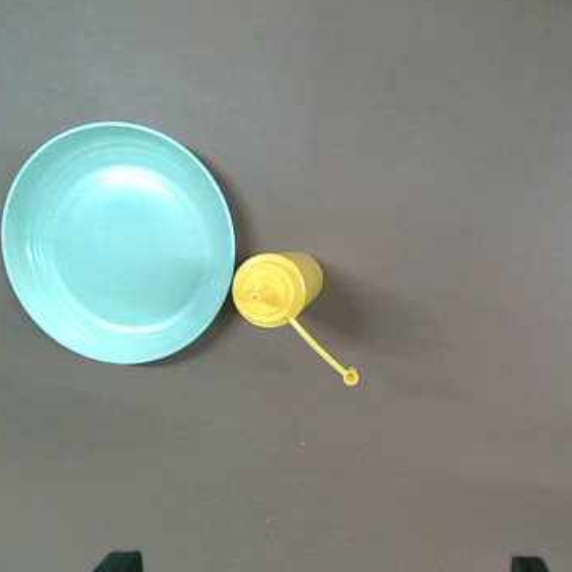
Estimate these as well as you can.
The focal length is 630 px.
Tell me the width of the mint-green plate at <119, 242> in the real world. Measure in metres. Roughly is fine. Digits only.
0.20
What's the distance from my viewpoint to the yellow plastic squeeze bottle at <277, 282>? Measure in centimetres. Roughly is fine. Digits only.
39
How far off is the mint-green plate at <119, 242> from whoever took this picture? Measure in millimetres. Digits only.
541
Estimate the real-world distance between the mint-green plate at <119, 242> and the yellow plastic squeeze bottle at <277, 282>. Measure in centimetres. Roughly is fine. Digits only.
22
